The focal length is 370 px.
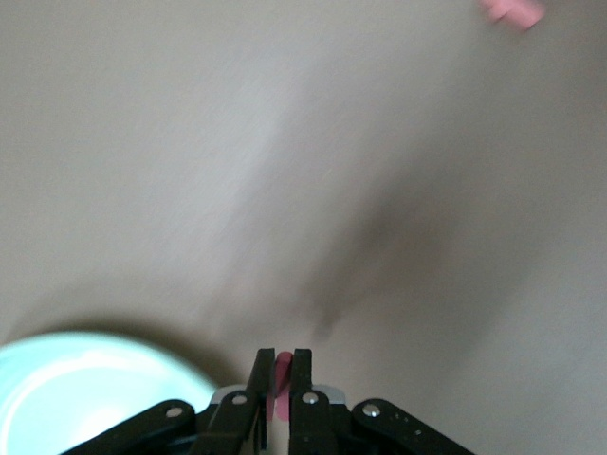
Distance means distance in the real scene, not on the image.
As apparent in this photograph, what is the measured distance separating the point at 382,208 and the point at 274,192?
6.2 centimetres

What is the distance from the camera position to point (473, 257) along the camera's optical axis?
0.699ft

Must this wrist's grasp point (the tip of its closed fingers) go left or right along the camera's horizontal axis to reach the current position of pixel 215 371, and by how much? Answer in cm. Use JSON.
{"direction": "left", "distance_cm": 4.5}

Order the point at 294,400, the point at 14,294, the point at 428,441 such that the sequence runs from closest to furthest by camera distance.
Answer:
the point at 428,441
the point at 294,400
the point at 14,294

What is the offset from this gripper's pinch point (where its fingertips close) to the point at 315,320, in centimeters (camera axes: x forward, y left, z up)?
(5.5, -1.6, 0.9)

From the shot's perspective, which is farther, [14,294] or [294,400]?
[14,294]

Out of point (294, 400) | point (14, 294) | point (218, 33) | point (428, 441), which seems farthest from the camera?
point (14, 294)

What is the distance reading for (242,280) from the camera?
0.21m

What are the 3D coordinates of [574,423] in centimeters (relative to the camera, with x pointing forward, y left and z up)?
(22.9, -16.8, -12.0)

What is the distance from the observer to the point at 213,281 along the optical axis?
0.21 metres

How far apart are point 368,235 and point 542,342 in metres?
0.13

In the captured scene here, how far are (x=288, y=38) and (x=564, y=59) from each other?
14.9cm

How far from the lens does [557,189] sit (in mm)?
207

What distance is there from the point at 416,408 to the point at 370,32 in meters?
0.22

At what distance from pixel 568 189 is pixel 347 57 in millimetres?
145

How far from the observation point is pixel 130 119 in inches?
7.96

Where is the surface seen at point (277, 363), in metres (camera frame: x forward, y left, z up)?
(0.156, 0.012, -0.056)

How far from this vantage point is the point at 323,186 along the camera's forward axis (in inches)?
8.16

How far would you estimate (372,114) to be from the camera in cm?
20.1

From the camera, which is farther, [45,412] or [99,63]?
[45,412]

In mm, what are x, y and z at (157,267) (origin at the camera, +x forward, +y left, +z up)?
(214, 87, -21)

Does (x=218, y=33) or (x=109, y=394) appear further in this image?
(x=109, y=394)

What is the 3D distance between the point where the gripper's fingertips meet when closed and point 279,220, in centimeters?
8.3

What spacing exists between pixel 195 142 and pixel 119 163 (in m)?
0.04

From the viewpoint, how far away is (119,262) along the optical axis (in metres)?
0.21

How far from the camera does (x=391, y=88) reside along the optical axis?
19.9 cm

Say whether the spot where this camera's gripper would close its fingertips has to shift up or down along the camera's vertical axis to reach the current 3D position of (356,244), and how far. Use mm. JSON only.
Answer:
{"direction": "up", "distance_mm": 55}
